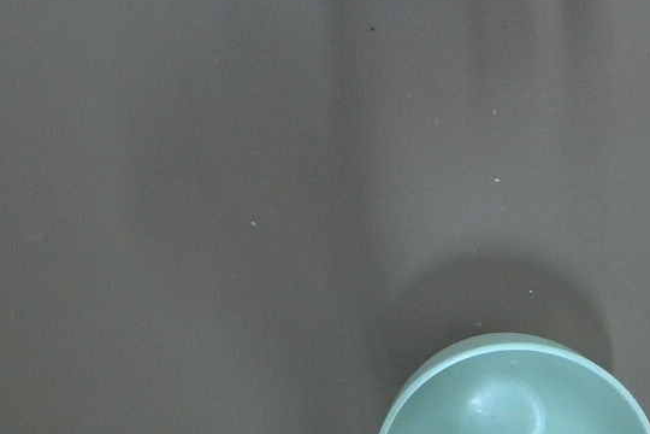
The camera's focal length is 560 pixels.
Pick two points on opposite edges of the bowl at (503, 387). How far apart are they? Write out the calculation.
Real span ≈ 10.3 cm
Edges: (402, 388), (625, 388)
Span in the image = 625 - 402 = 223 px
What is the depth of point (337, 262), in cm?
30.5
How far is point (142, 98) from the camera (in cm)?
29.9
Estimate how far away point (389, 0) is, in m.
0.290
